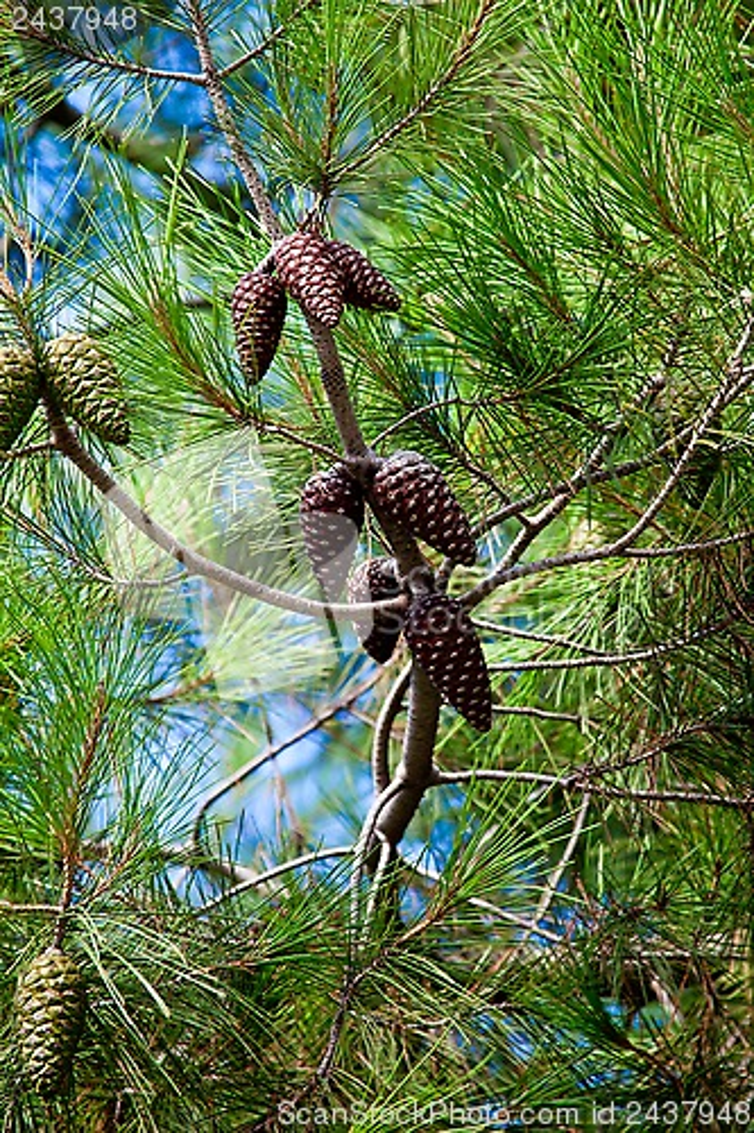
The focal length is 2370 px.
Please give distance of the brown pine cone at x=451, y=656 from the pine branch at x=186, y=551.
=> 16cm
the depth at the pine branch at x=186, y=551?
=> 133cm
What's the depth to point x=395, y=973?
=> 139cm
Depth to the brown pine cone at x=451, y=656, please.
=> 134cm
